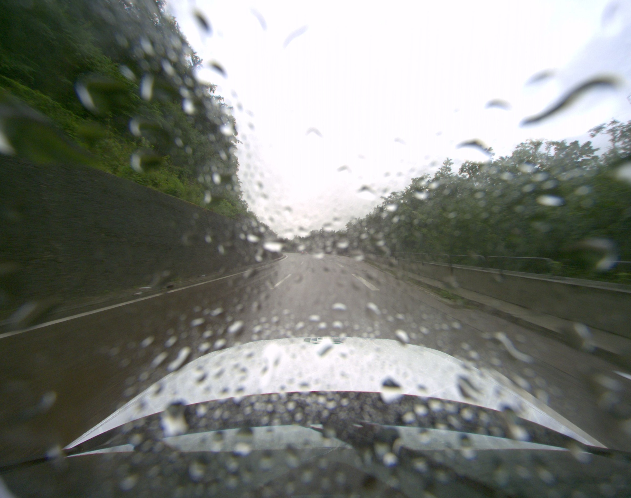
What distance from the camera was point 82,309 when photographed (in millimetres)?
6123

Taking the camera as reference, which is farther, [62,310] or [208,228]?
[208,228]

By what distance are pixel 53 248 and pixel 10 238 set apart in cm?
93

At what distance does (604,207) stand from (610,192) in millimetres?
460

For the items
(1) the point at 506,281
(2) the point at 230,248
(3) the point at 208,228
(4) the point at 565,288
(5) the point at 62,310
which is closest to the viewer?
(4) the point at 565,288

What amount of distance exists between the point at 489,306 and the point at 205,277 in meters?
13.7

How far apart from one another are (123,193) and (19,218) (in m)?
4.35

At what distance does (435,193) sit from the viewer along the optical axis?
3488 cm

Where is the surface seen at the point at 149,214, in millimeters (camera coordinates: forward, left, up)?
(11761, 8493, 1613)

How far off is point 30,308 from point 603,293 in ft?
39.0

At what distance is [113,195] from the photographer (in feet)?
32.7

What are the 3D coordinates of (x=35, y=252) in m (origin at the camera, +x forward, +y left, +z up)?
(6.59, 7.95, -0.12)

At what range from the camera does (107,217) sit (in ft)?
30.6

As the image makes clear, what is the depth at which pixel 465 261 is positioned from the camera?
14.9m

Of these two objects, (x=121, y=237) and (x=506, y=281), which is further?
(x=121, y=237)

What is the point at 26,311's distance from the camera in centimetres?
567

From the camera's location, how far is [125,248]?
385 inches

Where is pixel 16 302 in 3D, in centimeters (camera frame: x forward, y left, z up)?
(590, 757, -136)

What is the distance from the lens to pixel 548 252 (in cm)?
1077

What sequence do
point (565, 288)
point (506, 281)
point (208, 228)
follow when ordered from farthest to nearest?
1. point (208, 228)
2. point (506, 281)
3. point (565, 288)

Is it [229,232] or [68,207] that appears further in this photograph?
[229,232]

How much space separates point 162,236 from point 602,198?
18.5 meters

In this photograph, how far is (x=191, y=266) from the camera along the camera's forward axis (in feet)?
45.7
